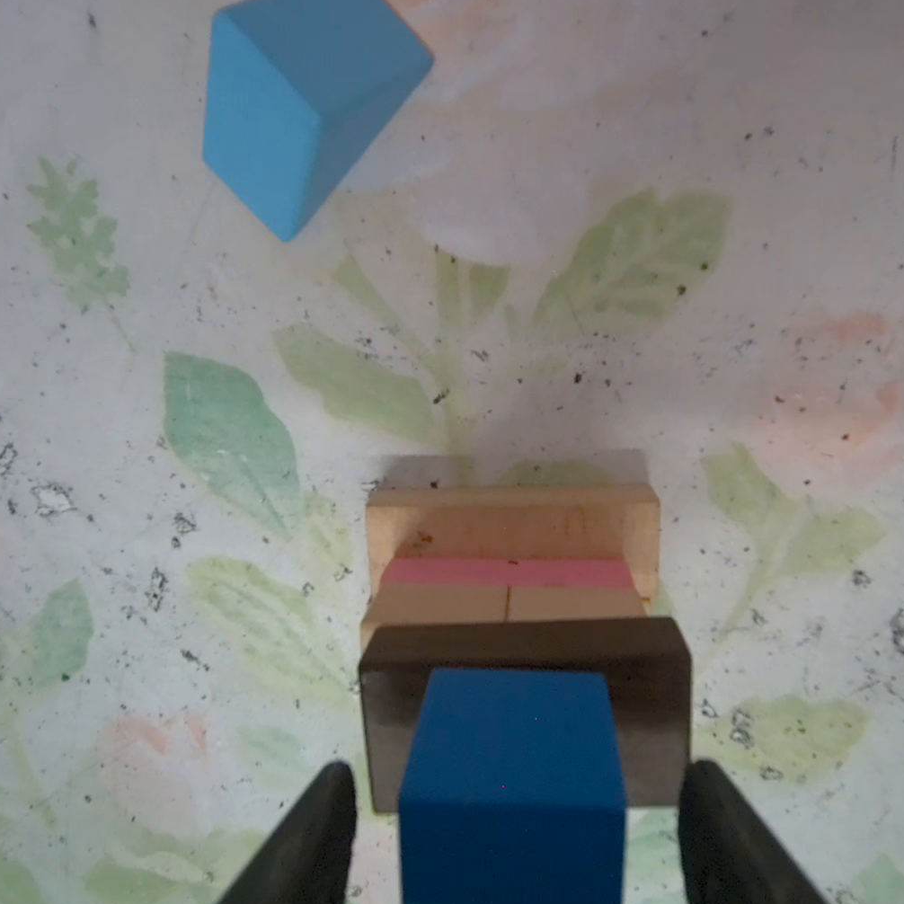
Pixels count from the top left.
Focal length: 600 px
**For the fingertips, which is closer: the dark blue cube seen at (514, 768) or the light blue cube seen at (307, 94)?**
The dark blue cube

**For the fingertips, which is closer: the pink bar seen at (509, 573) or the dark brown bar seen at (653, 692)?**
The dark brown bar

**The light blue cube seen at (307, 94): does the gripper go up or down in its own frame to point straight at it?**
Up

